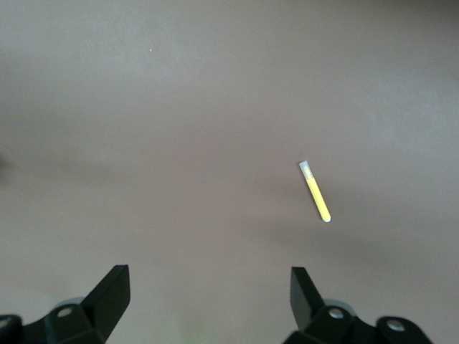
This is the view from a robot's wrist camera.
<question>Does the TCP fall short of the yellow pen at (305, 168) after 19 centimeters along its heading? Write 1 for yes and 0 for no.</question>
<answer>1</answer>
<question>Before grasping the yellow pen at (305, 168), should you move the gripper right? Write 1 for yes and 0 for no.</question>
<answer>1</answer>
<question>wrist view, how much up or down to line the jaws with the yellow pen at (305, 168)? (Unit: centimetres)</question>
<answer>up 2.7 centimeters</answer>
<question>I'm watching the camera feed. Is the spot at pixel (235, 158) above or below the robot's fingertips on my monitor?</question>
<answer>above</answer>
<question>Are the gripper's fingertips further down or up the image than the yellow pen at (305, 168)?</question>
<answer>down</answer>
